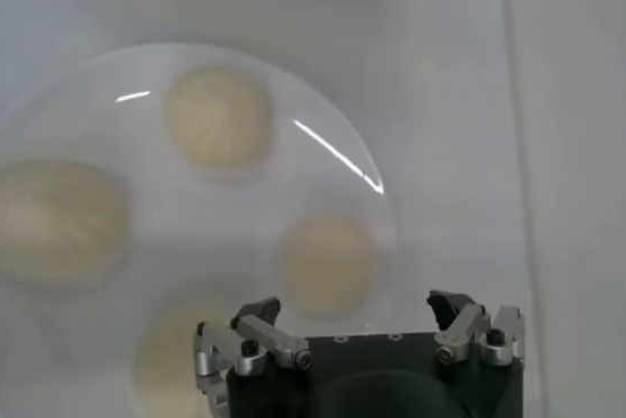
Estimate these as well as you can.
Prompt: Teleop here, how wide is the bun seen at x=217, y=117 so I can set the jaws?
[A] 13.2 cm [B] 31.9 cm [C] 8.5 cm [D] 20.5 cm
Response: [C]

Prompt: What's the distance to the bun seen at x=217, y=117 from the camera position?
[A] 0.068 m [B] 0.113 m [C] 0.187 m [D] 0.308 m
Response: [D]

